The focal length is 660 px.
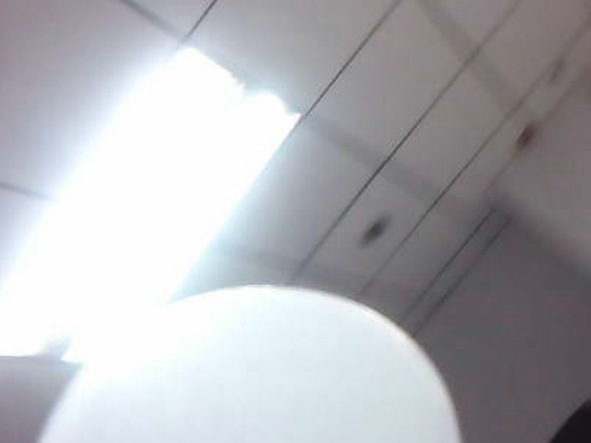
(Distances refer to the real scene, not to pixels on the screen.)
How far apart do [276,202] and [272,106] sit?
320 millimetres

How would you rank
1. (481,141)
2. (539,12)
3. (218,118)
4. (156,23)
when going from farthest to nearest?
(481,141) → (539,12) → (218,118) → (156,23)

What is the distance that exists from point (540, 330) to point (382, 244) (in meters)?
0.941

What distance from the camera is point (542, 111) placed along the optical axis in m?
2.031

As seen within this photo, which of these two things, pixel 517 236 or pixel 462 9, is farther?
pixel 517 236

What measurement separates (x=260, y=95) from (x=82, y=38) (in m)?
0.396

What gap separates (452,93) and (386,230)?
1.683 ft

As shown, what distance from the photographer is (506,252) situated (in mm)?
2631

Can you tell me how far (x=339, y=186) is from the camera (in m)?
1.731

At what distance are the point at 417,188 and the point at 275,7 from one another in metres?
0.893

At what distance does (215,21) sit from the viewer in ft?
3.831

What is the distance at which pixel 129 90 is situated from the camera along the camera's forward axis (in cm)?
117.7

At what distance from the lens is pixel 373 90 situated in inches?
60.36

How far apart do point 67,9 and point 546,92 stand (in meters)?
1.453

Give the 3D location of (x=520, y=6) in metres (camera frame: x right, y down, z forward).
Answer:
(0.556, -0.532, 1.590)

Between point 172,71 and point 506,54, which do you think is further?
point 506,54

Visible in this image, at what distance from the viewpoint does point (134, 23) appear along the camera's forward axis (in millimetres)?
1082

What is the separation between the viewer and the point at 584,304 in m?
2.453

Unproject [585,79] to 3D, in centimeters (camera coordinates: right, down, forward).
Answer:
(92.4, -45.3, 203.5)

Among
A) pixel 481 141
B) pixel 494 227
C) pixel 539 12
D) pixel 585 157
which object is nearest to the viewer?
pixel 539 12

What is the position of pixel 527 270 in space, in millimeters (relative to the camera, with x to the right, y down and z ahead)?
(927, 198, 2582)

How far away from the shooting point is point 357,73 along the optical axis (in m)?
1.461

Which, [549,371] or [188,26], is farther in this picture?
[549,371]
